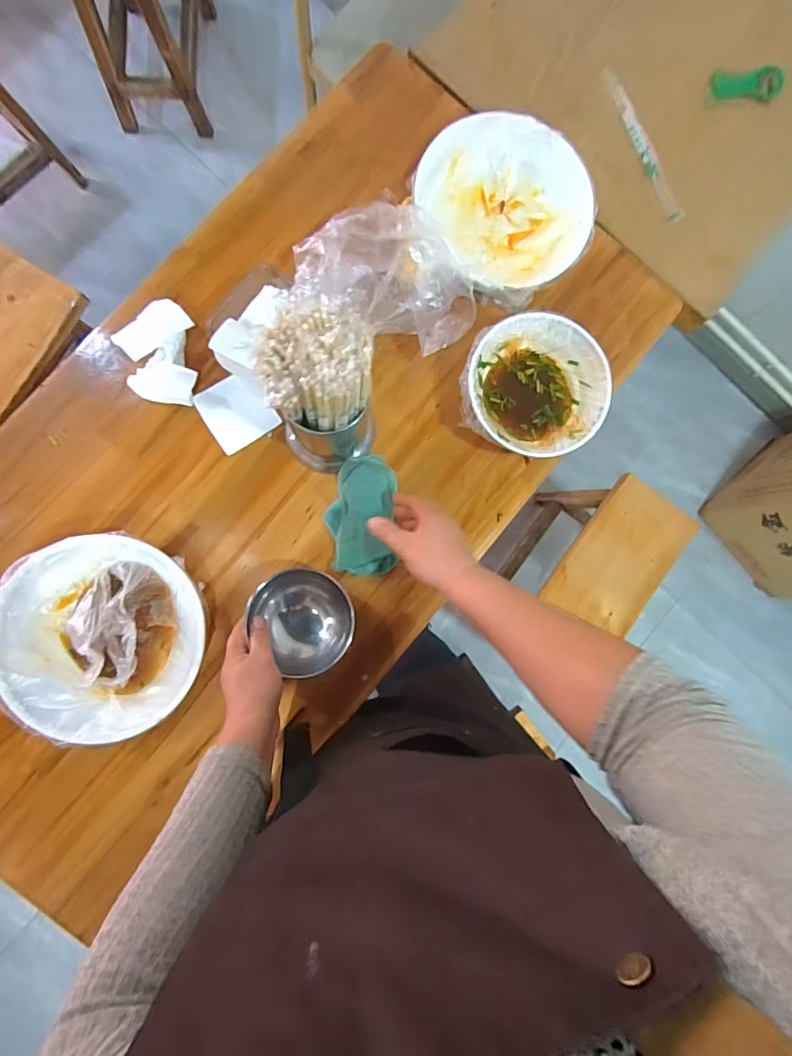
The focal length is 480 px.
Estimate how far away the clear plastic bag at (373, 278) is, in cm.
61.9
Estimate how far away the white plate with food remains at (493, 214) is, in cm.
66.3
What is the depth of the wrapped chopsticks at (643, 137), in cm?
71.7
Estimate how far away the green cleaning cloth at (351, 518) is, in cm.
63.8
